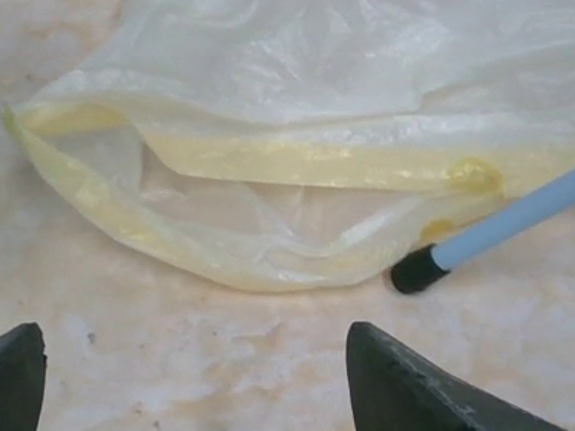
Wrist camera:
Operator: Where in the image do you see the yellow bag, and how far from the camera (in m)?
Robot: (x=415, y=55), 0.367 meters
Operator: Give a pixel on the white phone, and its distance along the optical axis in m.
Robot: not in this picture
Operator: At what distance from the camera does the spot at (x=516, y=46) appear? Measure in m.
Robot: 0.343 meters
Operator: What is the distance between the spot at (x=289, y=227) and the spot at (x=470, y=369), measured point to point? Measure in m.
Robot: 0.111 meters
